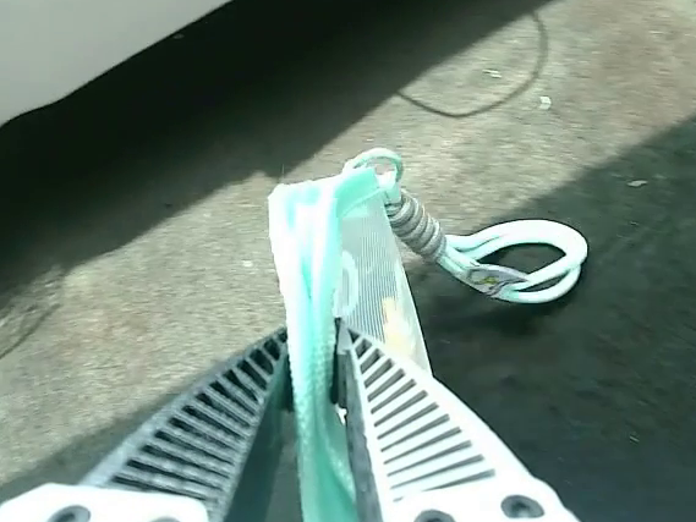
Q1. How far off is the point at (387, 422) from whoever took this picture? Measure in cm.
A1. 9.7 cm

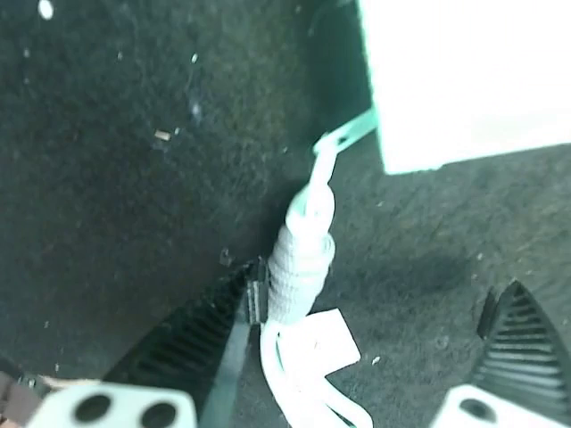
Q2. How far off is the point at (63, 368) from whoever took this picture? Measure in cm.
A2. 18.3 cm

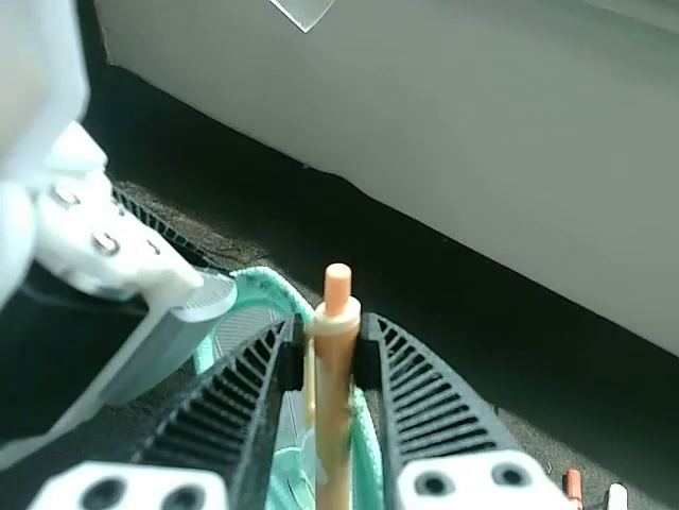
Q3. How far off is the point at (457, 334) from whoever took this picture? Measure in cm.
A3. 41.4 cm

